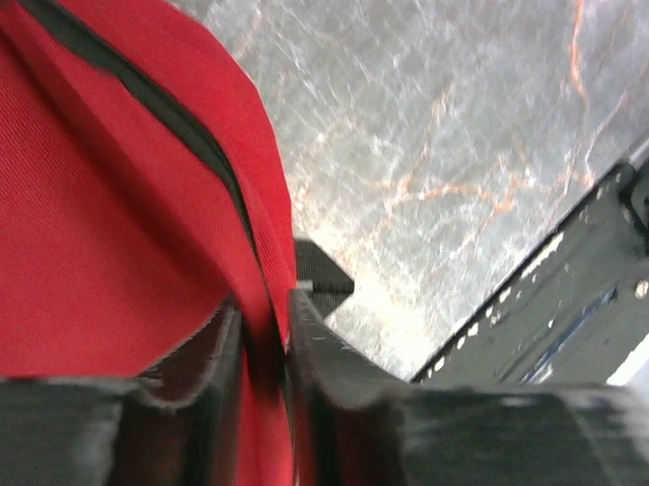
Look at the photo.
Left or right of the claw is the red fabric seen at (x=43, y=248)?
left

How far ahead of your fingertips is the red fabric, counting only the way the gripper faces, in centimeters? A rough figure will do.
3 centimeters

Is the black zipper on the gripper's right or left side?
left

